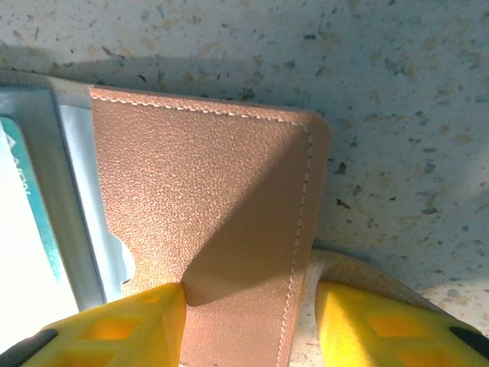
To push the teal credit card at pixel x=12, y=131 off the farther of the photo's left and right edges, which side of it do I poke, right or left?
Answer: left
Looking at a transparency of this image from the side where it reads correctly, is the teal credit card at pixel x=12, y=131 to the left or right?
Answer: left
